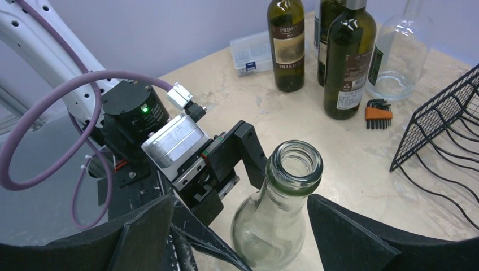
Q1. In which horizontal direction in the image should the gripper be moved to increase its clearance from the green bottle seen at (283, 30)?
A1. left

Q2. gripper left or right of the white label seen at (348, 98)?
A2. left

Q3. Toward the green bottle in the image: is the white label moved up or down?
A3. up

